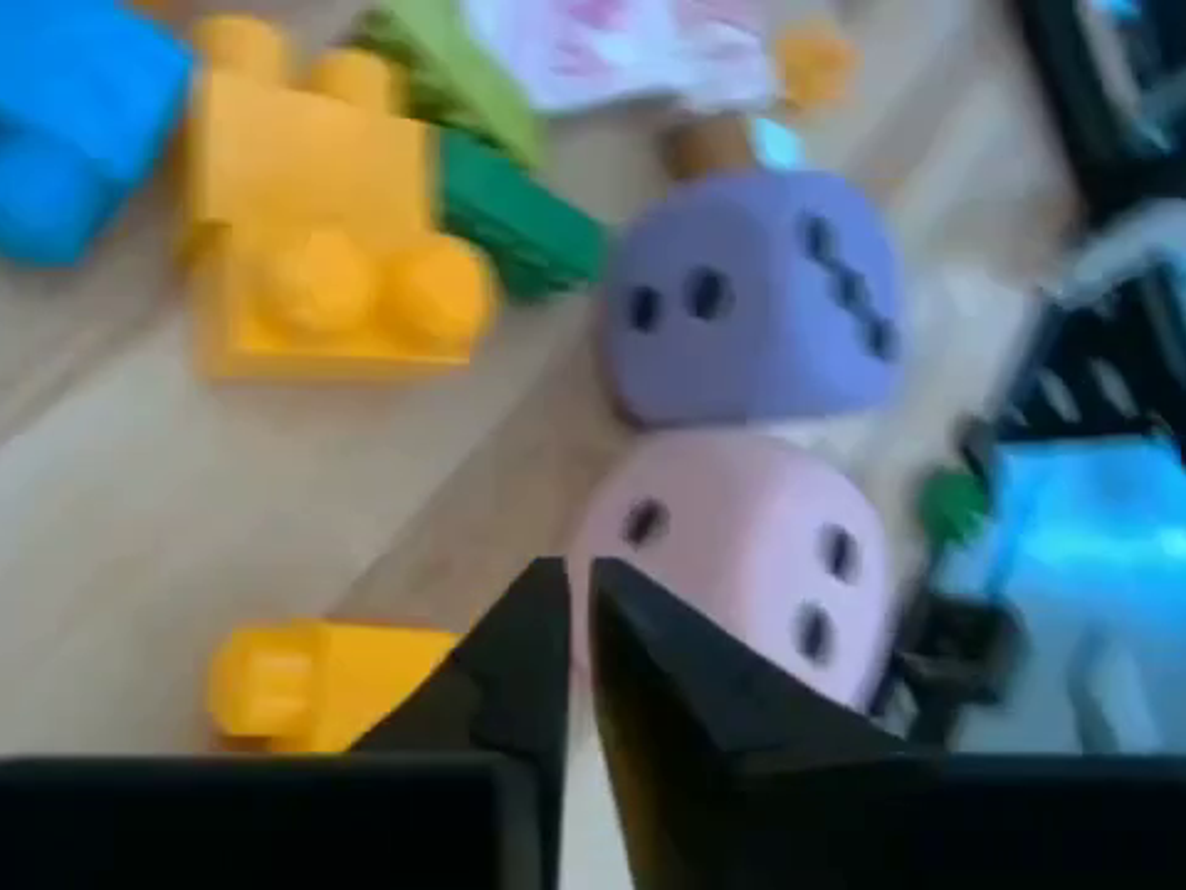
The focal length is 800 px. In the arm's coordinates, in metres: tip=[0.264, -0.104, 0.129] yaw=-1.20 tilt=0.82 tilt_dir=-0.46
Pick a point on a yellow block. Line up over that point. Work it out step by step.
Yellow block: pixel (312, 686)
Spot straight below the gripper: (241, 588)
Error right in the picture: about 0.006 m
Error up in the picture: about -0.023 m
Picture right, in the arm's axes = (cos(yaw), sin(yaw)) = (cos(-1.20), sin(-1.20)) = (0.362, -0.932)
Picture up, in the arm's axes = (-sin(yaw), cos(yaw)) = (0.932, 0.362)
Move = error right * picture right + error up * picture up = 0.006 * (0.362, -0.932) + (-0.023) * (0.932, 0.362) = (-0.019, -0.014) m
New position = tip + move = (0.264, -0.104) + (-0.019, -0.014) = (0.245, -0.118) m
Length of the move = sqrt((-0.019)^2 + (-0.014)^2) = 0.024 m
Lined up to begin with (within 0.02 m)? 0.024 >= 0.02, so no
